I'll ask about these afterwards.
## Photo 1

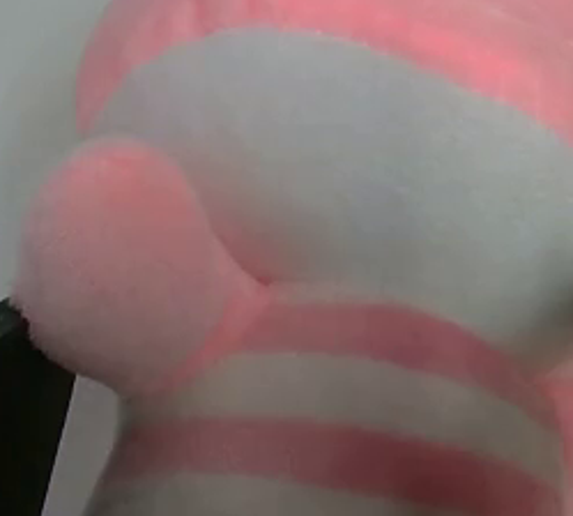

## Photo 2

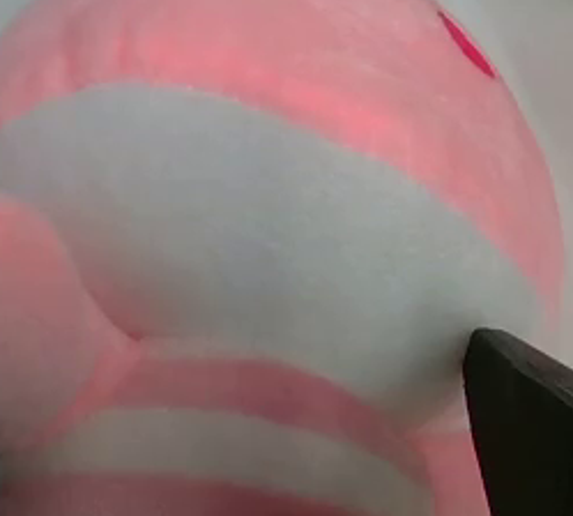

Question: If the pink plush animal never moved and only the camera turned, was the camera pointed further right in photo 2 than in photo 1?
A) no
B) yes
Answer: B

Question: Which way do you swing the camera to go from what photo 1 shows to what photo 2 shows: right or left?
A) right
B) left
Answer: A

